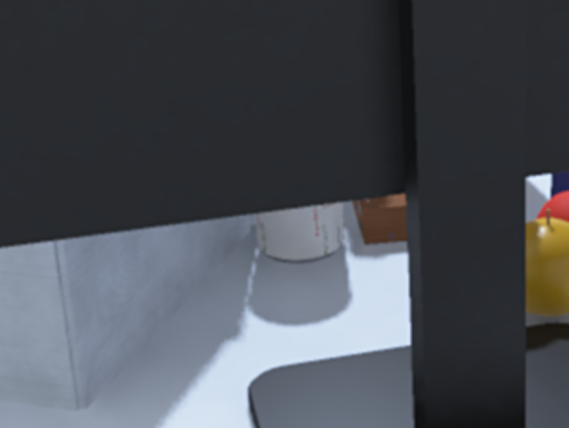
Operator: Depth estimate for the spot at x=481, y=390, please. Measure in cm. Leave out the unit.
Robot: 61.1
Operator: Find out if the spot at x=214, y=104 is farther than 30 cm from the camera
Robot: yes
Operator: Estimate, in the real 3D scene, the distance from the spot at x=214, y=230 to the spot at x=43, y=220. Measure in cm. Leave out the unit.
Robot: 30.6
